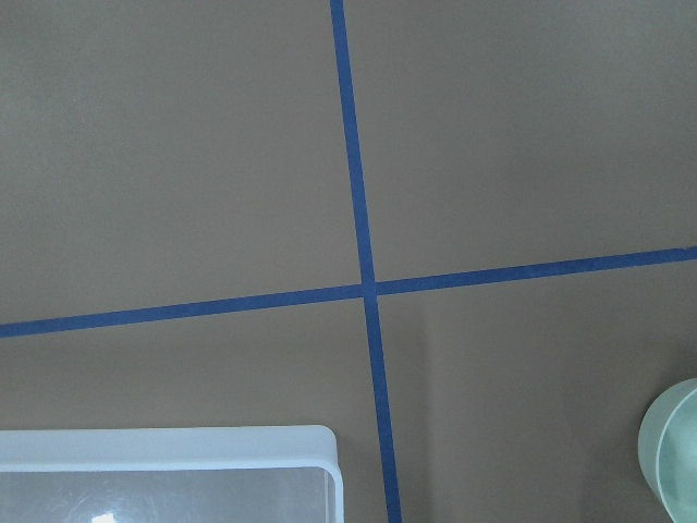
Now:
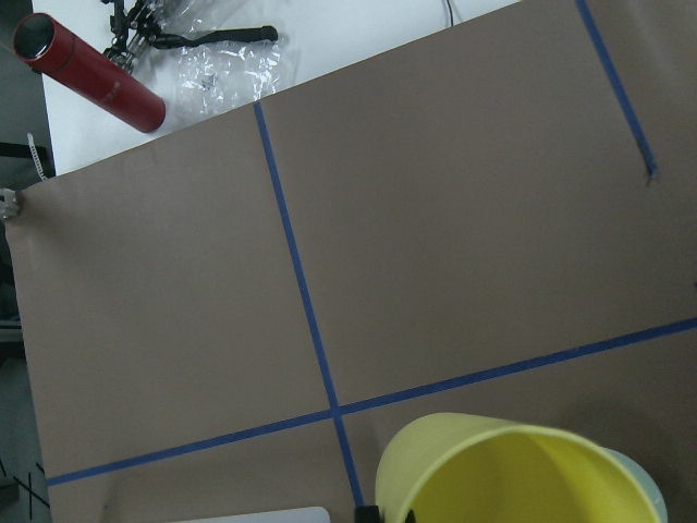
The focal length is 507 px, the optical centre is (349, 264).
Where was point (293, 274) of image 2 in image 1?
[330, 76]
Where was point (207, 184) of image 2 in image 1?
out of view
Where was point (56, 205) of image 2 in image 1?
out of view
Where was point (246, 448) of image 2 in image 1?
[218, 327]
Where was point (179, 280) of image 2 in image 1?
[136, 54]
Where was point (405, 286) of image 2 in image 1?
[500, 123]
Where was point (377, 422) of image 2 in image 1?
[428, 311]
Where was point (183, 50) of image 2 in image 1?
out of view
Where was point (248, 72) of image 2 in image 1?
out of view
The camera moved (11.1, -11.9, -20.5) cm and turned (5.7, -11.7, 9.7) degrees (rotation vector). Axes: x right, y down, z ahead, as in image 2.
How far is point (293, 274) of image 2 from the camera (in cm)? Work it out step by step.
Match in image 1: (330, 76)
Lens distortion: small
With the camera's turn undone = (330, 76) rotated by (-5.7, 11.7, -9.7) degrees = (406, 127)
Parallax in y = 127 - 274 = -147 px
Pixels from centre = 127 - 264 = -137 px
Depth = (focal length * move down - pixels from centre * move ahead) / parallax = (507 * (-11.9) - (-137) * (-20.5)) / (-147) = (-6033.3 - 2808.5) / (-147) = -8841.8 / (-147) = 60.1 cm
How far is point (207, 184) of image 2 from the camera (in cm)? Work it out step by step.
Match in image 1: out of view, so can't triangulate
Estimated depth ≈ 64.4 cm
